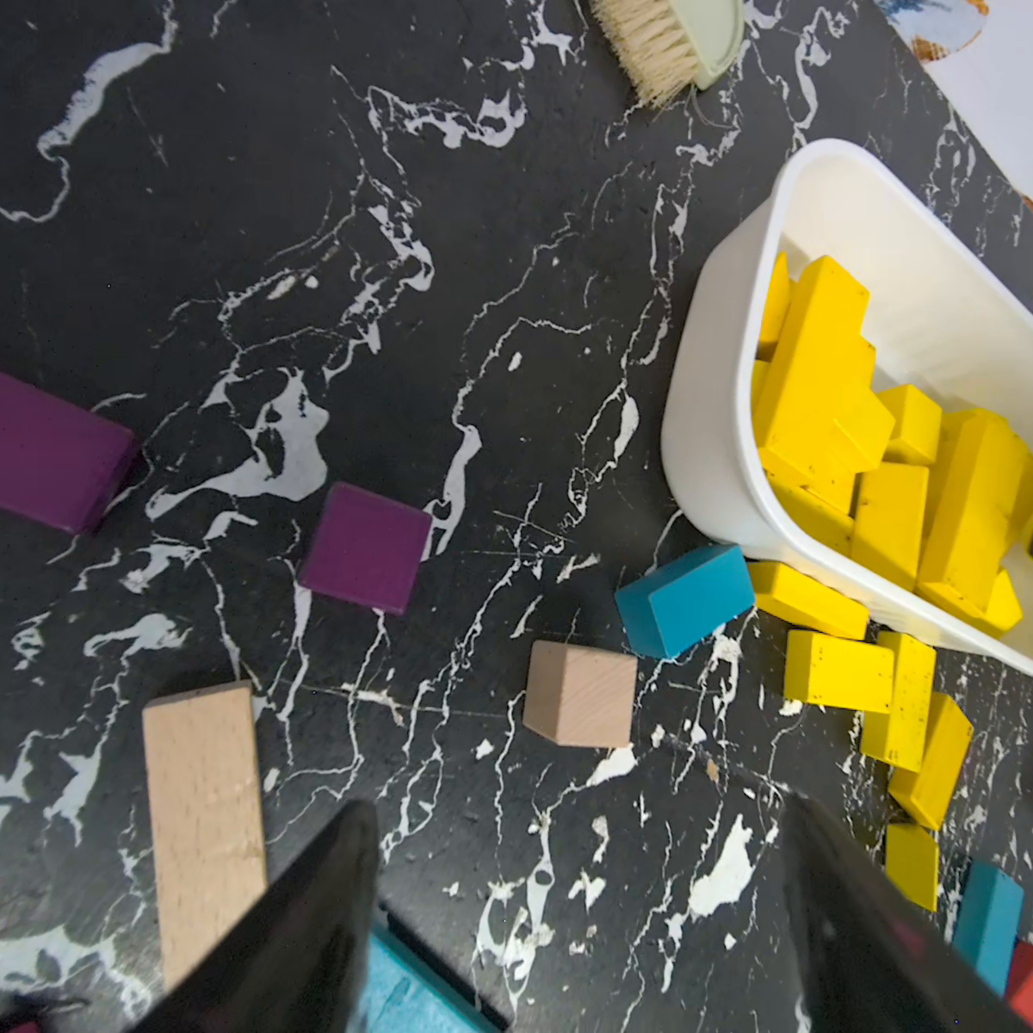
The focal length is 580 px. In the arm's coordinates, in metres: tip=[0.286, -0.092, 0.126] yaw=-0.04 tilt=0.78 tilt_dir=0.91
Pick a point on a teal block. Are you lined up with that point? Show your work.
Teal block: pixel (697, 593)
Going straight down, the gripper lands at: (414, 708)
Offset right in the image ~ 0.101 m
Offset up in the image ~ 0.036 m
Image right, in the arm's axes = (cos(yaw), sin(yaw)) = (cos(-0.04), sin(-0.04)) = (0.999, -0.040)
Image up, in the arm's axes = (-sin(yaw), cos(yaw)) = (0.040, 0.999)
Move = offset right * image right + offset up * image up = 0.101 * (0.999, -0.040) + 0.036 * (0.040, 0.999) = (0.102, 0.032) m
Target = tip + move = (0.286, -0.092) + (0.102, 0.032) = (0.388, -0.060) m
Distance to move = sqrt(0.102**2 + 0.032**2) = 0.107 m
Lined up (within 0.02 m)? 0.107 >= 0.02, so no
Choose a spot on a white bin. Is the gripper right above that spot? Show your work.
White bin: pixel (961, 342)
Going straight down, the gripper lands at: (414, 708)
Offset right in the image ~ 0.270 m
Offset up in the image ~ 0.159 m
Image right, in the arm's axes = (cos(yaw), sin(yaw)) = (cos(-0.04), sin(-0.04)) = (0.999, -0.040)
Image up, in the arm's axes = (-sin(yaw), cos(yaw)) = (0.040, 0.999)
Move = offset right * image right + offset up * image up = 0.270 * (0.999, -0.040) + 0.159 * (0.040, 0.999) = (0.276, 0.148) m
Target = tip + move = (0.286, -0.092) + (0.276, 0.148) = (0.562, 0.056) m
Distance to move = sqrt(0.276**2 + 0.148**2) = 0.313 m
Lined up (within 0.02 m)? 0.313 >= 0.02, so no
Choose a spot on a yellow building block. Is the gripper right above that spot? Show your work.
Yellow building block: pixel (840, 672)
Going straight down, the gripper lands at: (414, 708)
Offset right in the image ~ 0.193 m
Offset up in the image ~ 0.001 m
Image right, in the arm's axes = (cos(yaw), sin(yaw)) = (cos(-0.04), sin(-0.04)) = (0.999, -0.040)
Image up, in the arm's axes = (-sin(yaw), cos(yaw)) = (0.040, 0.999)
Move = offset right * image right + offset up * image up = 0.193 * (0.999, -0.040) + 0.001 * (0.040, 0.999) = (0.193, -0.007) m
Target = tip + move = (0.286, -0.092) + (0.193, -0.007) = (0.479, -0.099) m
Distance to move = sqrt(0.193**2 + (-0.007)**2) = 0.193 m
Lined up (within 0.02 m)? 0.193 >= 0.02, so no
